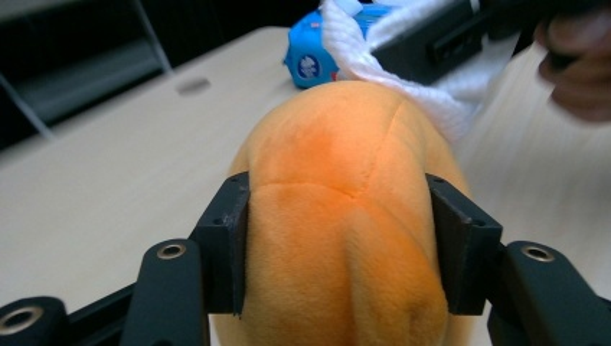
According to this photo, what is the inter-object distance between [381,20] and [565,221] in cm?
17.6

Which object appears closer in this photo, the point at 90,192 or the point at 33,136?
the point at 90,192

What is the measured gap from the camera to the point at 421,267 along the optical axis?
2.81 inches

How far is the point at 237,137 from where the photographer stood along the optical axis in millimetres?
331

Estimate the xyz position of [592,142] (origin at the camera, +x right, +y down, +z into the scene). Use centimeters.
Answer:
(22.4, -2.4, 24.2)

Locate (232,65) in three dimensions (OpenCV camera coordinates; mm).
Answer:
(-115, -170, 495)

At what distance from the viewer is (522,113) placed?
284mm

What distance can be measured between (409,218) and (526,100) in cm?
29.9

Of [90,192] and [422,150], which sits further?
[90,192]

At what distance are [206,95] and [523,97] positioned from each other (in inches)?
14.50

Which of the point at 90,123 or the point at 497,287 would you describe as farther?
the point at 90,123

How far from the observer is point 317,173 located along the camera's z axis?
0.270 feet

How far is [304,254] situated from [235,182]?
1.33 inches

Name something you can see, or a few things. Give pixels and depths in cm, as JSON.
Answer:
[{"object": "toy", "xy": [339, 165], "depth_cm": 8.2}, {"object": "wipe", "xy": [453, 110], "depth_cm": 12.5}]

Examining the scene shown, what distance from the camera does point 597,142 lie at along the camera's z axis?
0.241m

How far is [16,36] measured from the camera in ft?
4.637

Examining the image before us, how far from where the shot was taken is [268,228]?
79mm

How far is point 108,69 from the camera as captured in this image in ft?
5.548
